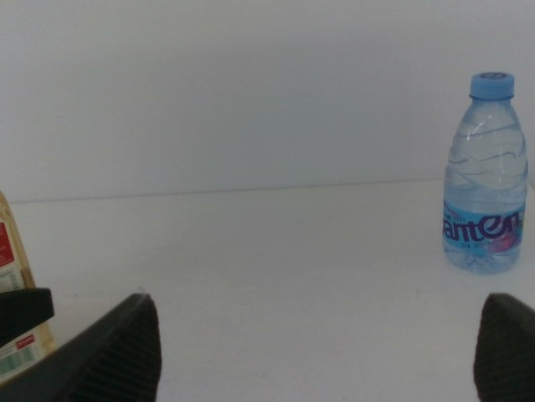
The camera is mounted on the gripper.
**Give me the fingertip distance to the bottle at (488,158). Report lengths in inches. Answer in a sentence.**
The straight-line distance between the gripper tips and the bottle at (488,158) is 13 inches.

